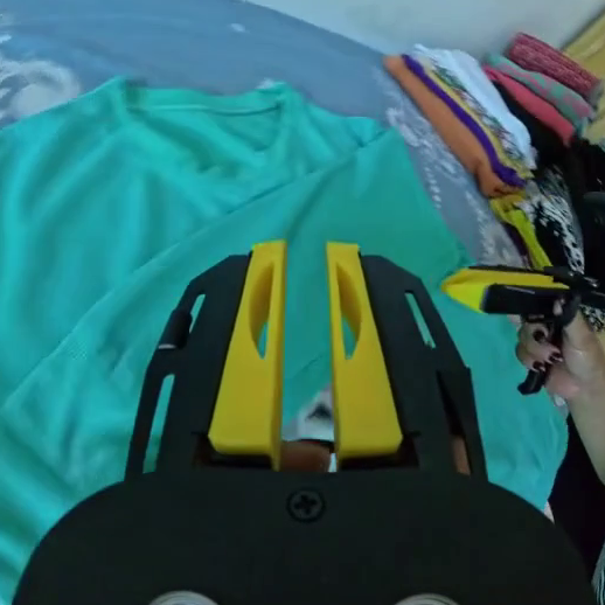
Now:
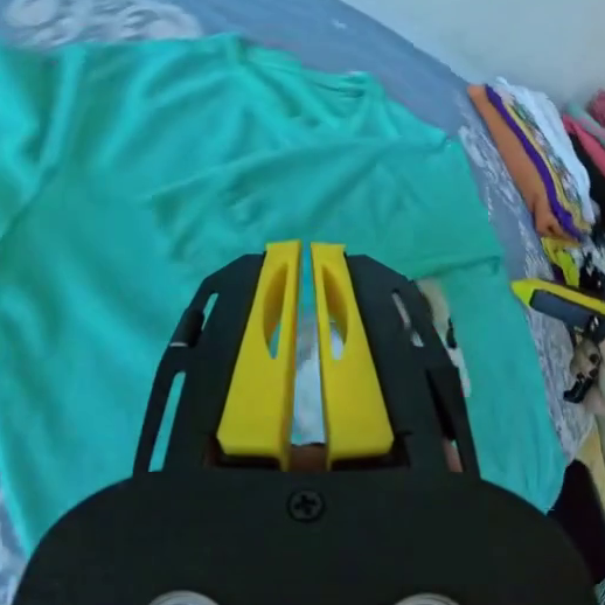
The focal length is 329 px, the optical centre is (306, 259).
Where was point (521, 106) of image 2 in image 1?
[444, 71]
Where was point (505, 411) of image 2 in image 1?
[499, 404]
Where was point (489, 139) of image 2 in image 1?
[419, 112]
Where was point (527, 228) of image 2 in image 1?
[474, 196]
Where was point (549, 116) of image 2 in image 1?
[474, 74]
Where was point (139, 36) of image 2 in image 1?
[7, 118]
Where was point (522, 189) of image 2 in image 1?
[461, 156]
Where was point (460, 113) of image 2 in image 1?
[384, 93]
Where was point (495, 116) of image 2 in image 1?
[420, 86]
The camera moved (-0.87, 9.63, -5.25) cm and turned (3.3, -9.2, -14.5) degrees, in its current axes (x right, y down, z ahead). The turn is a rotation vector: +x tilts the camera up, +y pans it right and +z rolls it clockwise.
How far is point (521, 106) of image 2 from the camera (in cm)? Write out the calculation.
Same point in image 1: (444, 71)
Lens distortion: too large to triangulate
Depth by eye ≈ 75.3 cm
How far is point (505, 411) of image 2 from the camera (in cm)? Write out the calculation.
Same point in image 1: (499, 404)
Lens distortion: too large to triangulate
Depth by eye ≈ 43.4 cm
